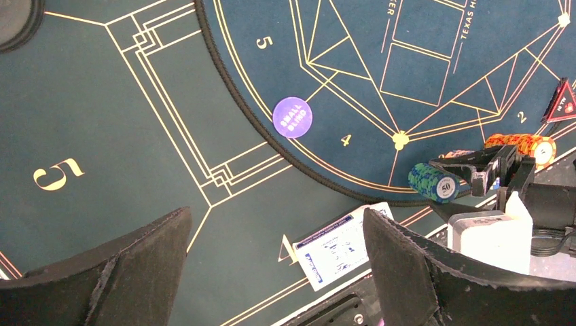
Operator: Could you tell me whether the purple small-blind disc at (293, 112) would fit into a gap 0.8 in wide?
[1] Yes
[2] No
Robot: [2]
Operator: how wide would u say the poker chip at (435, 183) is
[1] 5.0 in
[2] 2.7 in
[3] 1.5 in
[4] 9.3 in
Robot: [3]
